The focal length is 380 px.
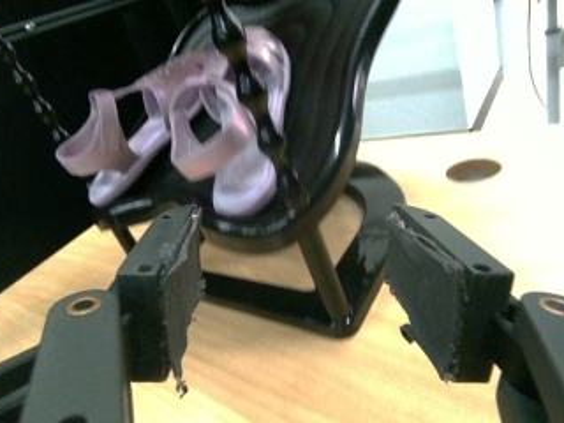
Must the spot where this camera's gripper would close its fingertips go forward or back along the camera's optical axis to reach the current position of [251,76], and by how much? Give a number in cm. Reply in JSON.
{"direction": "forward", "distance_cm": 7.4}

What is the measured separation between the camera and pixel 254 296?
0.321 m

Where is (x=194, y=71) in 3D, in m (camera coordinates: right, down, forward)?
(-0.078, -0.125, 0.338)

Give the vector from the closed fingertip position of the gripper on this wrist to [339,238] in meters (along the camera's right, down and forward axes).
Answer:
(0.051, 0.020, 0.257)

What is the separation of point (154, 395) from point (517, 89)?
2183mm

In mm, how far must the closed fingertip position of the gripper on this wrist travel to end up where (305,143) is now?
151

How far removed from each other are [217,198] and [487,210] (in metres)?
0.229

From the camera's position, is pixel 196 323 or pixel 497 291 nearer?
pixel 497 291

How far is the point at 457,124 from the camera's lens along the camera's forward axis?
1651 millimetres

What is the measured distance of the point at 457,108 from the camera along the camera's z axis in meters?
1.614

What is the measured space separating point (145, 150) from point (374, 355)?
254mm

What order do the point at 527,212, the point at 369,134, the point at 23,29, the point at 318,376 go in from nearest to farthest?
the point at 318,376 → the point at 527,212 → the point at 23,29 → the point at 369,134

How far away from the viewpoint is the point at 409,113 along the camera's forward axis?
171.0cm

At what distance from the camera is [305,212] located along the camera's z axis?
22.3cm

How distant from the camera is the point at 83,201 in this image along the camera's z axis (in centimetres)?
122.2

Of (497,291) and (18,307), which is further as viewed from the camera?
(18,307)

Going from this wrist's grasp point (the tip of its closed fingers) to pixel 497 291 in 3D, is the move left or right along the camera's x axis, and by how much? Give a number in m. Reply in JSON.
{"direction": "right", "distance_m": 0.035}

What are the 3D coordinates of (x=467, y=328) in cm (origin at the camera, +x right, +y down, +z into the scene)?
(3.4, 2.1, 7.1)

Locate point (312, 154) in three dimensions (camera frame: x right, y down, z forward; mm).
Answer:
(19, -36, 242)

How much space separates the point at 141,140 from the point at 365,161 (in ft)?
0.884

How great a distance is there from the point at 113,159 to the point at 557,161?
394 millimetres

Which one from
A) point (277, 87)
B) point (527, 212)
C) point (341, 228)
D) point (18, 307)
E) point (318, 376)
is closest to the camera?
point (318, 376)

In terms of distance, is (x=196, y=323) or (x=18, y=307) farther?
(x=18, y=307)

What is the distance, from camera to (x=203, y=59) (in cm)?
34.4

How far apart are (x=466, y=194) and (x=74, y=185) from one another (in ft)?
3.904

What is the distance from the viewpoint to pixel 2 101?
102.9 cm

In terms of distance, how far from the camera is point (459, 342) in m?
0.072
